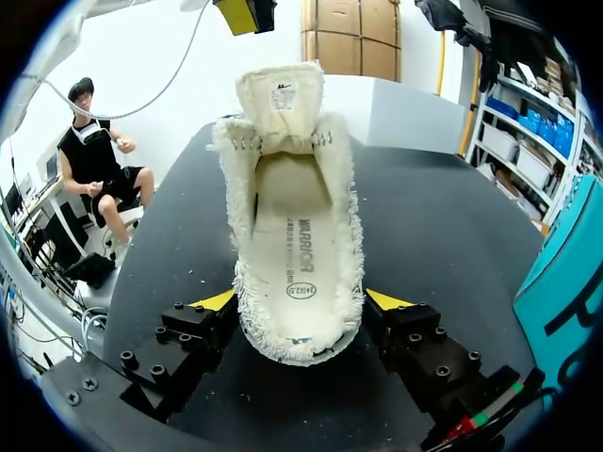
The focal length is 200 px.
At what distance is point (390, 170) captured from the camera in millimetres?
284

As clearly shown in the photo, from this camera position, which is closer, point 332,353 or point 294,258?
point 332,353

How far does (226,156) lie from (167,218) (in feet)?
0.490

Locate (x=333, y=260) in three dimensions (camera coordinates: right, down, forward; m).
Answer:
(0.020, 0.024, 0.125)

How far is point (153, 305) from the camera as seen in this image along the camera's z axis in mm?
116

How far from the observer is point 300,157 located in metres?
0.153

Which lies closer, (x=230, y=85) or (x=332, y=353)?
(x=332, y=353)

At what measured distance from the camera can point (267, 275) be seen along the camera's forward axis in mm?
118

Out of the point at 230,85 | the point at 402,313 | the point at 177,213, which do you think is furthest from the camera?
the point at 230,85

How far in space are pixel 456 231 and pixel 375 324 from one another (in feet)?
0.601

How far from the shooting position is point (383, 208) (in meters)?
0.210

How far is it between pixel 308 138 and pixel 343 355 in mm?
151

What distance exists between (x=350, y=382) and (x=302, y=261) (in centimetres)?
8.4

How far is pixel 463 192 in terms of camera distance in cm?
25.0

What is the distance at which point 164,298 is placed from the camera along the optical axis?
0.123 meters

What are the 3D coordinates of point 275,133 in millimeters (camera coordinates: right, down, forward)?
(-20, -68, 139)

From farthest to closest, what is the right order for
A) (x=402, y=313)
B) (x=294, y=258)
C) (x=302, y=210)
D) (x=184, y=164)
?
(x=184, y=164), (x=302, y=210), (x=294, y=258), (x=402, y=313)

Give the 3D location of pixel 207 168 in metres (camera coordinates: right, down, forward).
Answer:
(-0.154, -0.090, 0.292)

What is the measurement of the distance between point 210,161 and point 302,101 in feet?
0.818

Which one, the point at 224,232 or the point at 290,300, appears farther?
the point at 224,232

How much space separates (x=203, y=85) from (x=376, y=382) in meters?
1.687

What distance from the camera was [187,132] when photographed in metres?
1.290

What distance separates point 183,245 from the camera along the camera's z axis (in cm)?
16.7
